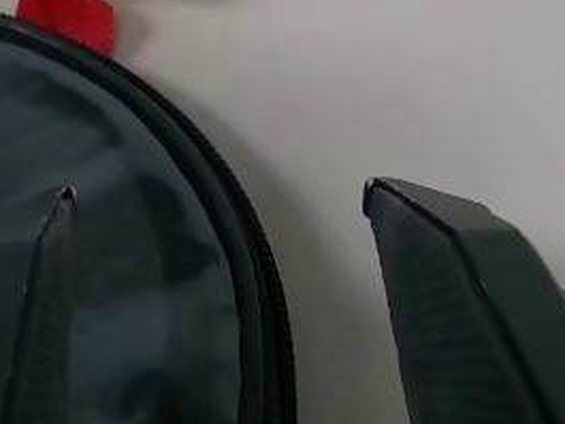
Q1. In this picture, how far from the camera is the point at [474, 209]?
A1. 9.2 centimetres

Q2. From this vantage point, how far off is the point at [43, 201]?
A2. 9.0 centimetres

Q3. What's the distance to the point at [497, 303] from the camera position?
A3. 7.5 centimetres

Q4. Where along the depth axis is the point at [139, 395], counting from the camera?
A4. 11.7 centimetres

Q5. Who's farther from the camera here, the point at [233, 13] or the point at [421, 371]?
A5. the point at [233, 13]

Q6. What's the z-distance of the point at [163, 7] from the camera?
A6. 17.1 centimetres

